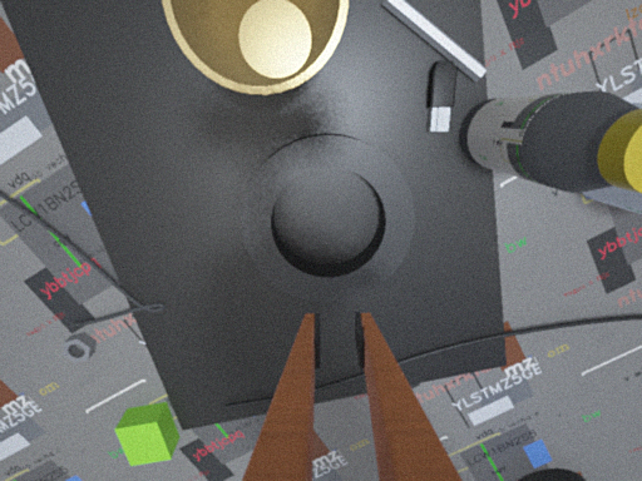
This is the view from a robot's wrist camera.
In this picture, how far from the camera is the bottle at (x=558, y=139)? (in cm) 16 centimetres
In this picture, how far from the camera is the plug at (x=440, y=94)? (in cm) 24 centimetres
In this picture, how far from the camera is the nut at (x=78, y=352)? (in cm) 30 centimetres
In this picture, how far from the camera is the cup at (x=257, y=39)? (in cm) 24 centimetres
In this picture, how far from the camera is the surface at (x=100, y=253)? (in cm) 28 centimetres
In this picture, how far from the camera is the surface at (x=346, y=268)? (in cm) 27 centimetres
